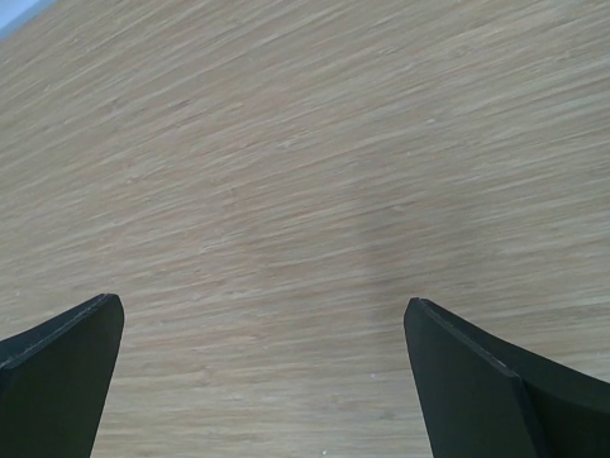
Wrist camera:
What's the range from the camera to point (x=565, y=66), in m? 0.286
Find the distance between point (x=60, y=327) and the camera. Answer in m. 0.107
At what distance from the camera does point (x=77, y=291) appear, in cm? 44.4
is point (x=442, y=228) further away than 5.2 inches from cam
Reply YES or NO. YES
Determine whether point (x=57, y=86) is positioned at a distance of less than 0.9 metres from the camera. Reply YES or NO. YES
